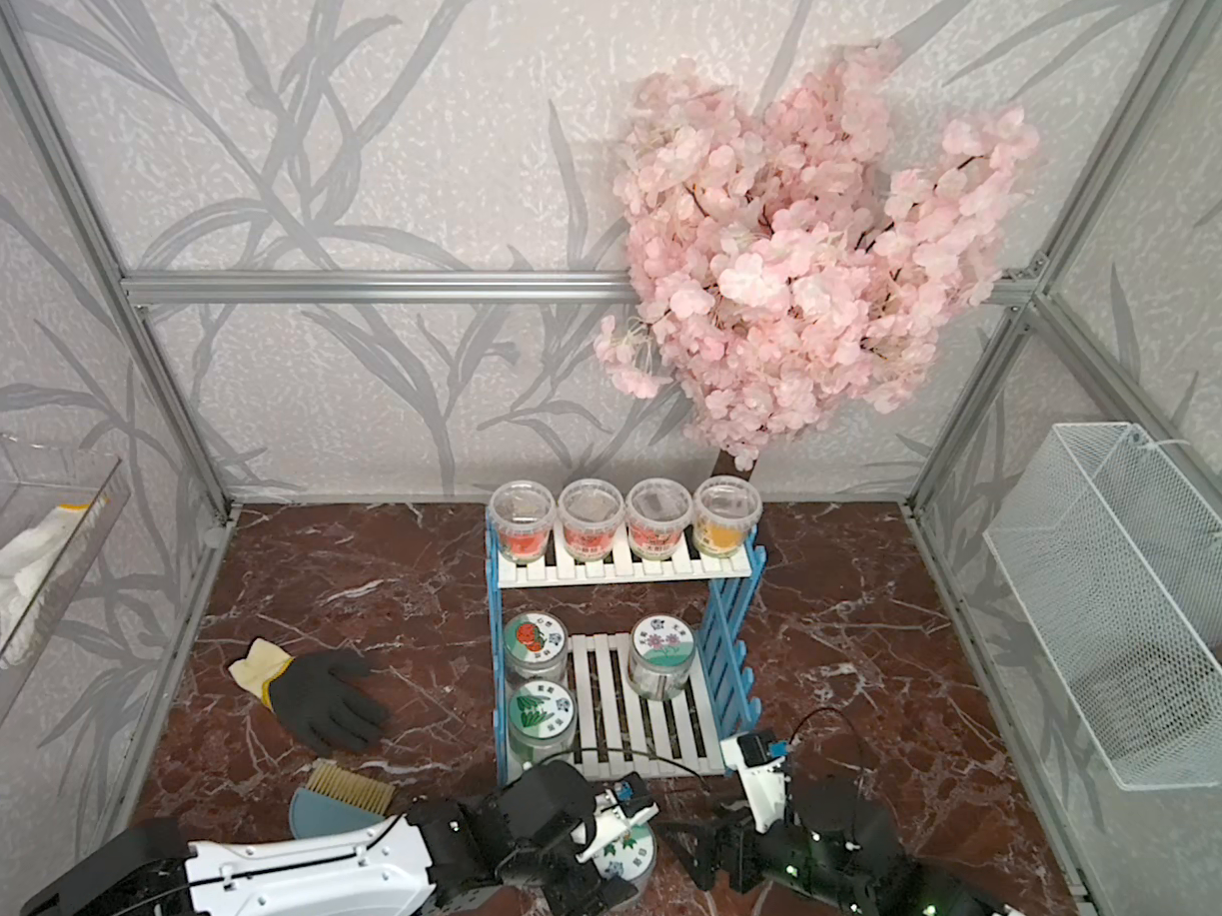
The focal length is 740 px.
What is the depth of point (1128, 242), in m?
0.846
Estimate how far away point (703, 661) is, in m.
1.009
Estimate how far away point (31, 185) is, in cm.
82.1
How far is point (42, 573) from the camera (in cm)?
66.2
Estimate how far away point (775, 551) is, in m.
1.163
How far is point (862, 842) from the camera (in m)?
0.590
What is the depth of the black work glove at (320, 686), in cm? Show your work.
Opposite edges: (286, 721), (353, 650)
Physical size ≈ 13.2 cm
Apparent size = √((353 − 286)² + (721 − 650)²) = 98 px
Depth = focal length × physical size ÷ apparent size = 740 × 13.2 ÷ 98 = 99.7 cm
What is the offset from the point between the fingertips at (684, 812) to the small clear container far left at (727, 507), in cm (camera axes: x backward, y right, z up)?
3.1, 3.8, 32.6
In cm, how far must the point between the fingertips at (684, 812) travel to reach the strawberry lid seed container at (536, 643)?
27.0
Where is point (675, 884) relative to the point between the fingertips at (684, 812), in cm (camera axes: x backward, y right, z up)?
-4.9, -0.1, -9.9
